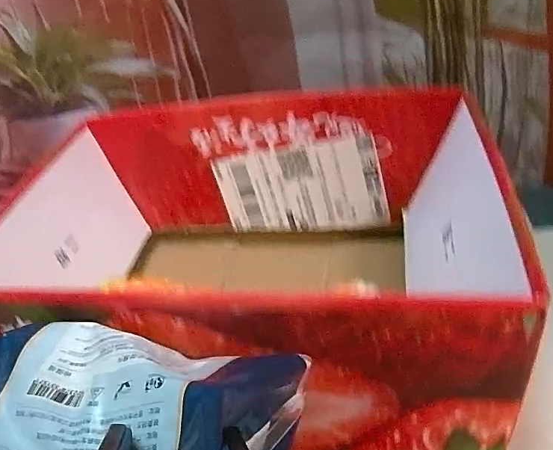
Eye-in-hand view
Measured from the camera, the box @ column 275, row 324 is 232 mm away.
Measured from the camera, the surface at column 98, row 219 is 433 mm away.
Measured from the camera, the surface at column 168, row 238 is 493 mm away.
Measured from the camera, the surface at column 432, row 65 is 556 mm away.
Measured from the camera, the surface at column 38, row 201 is 374 mm away.
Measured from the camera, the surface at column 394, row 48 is 556 mm away.
